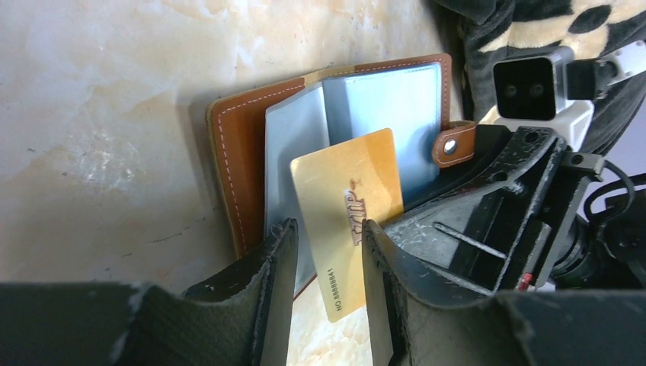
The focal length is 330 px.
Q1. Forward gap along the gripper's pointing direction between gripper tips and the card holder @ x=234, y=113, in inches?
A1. 0.4 in

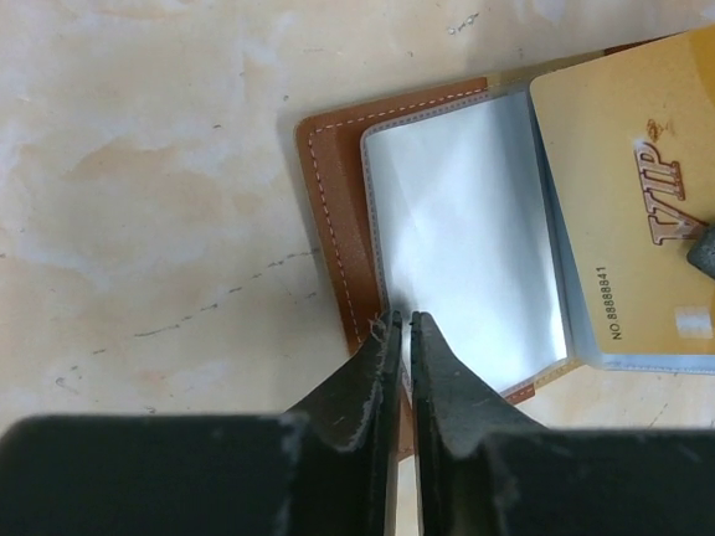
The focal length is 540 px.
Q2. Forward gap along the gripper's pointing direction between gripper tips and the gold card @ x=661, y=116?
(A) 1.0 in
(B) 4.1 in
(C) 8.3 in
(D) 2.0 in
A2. A

